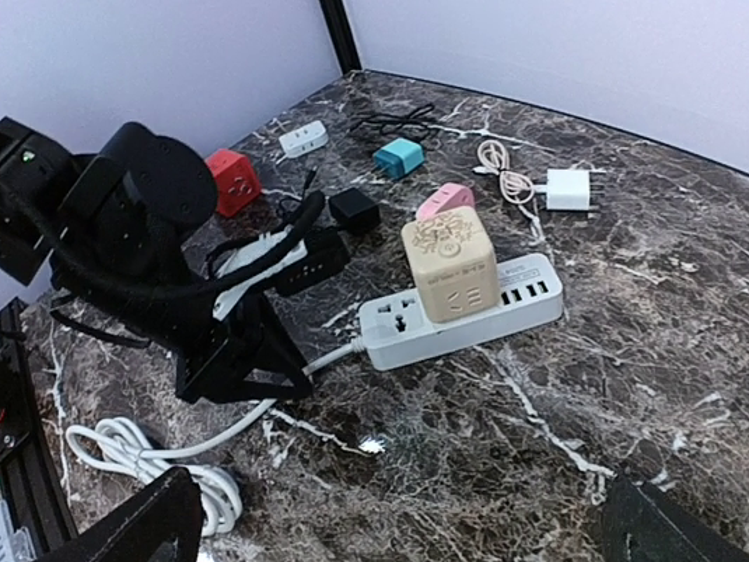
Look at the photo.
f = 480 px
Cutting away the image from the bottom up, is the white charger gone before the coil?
no
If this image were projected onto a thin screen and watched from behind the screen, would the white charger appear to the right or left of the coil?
left
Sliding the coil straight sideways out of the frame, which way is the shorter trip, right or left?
left
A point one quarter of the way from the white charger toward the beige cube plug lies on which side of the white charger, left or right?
left
